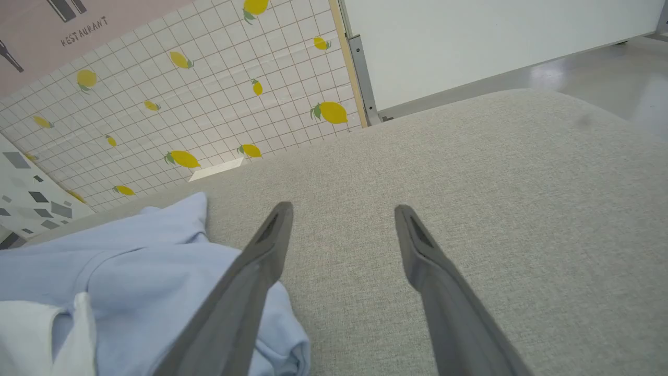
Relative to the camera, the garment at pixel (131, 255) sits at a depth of 21.9 cm.
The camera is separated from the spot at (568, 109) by 31.1 cm.
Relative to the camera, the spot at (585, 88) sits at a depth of 88.8 cm.
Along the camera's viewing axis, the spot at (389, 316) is 17.8 cm out.
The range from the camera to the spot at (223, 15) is 70.1 cm.
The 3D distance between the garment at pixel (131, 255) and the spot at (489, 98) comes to 47.8 cm.
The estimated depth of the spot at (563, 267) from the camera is 17.3 cm.
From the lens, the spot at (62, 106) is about 82.3 cm away.
